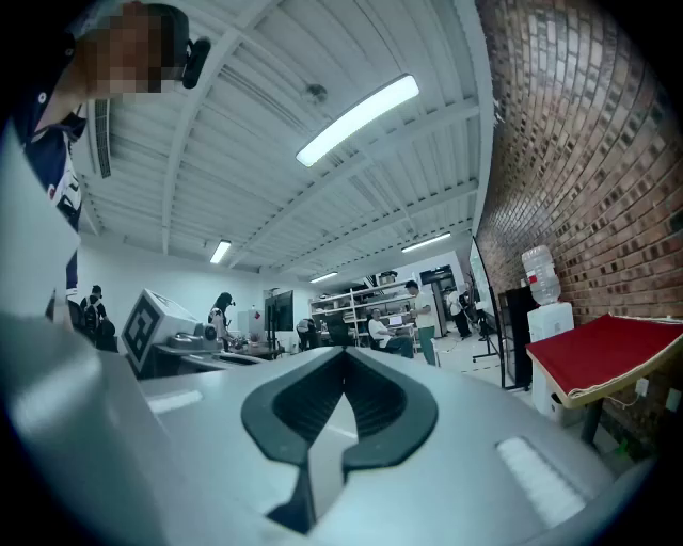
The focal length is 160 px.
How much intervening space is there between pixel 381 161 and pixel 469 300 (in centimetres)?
391.7

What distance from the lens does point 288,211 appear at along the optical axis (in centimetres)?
231.5

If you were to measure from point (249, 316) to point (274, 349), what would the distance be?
1192 mm

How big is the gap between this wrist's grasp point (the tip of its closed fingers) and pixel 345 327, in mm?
3800

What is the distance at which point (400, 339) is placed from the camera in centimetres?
278.5

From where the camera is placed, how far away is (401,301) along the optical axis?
4.450 m

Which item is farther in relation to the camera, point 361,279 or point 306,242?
point 361,279

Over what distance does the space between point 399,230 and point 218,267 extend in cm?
461.4

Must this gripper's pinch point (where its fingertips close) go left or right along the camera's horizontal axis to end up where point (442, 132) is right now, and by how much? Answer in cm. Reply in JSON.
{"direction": "right", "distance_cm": 117.4}

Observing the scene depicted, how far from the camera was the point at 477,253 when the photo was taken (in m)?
1.457

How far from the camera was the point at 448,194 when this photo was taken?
2.394 meters

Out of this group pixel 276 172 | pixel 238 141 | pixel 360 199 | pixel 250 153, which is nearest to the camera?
pixel 238 141

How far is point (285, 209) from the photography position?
93.49 inches

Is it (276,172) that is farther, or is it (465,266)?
(465,266)

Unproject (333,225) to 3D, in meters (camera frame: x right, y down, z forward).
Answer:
(-0.235, -0.828, 3.123)

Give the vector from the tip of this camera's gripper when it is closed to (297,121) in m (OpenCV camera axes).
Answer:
(-0.472, -1.509, 1.132)

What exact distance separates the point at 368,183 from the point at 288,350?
4478mm

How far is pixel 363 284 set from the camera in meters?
4.976

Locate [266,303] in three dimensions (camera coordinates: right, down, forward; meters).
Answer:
(-1.558, 0.712, 2.951)

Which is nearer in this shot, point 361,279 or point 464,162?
point 464,162

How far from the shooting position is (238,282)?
3.772 m

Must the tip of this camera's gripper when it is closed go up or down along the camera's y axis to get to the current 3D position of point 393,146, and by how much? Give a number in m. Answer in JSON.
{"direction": "up", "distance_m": 1.345}

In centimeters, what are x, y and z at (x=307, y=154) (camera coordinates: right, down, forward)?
(-33.2, -100.5, 123.9)

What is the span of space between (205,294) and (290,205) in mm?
3098

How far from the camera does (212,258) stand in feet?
9.336

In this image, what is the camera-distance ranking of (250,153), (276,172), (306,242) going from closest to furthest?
(250,153)
(276,172)
(306,242)

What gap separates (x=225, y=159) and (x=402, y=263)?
444.5cm
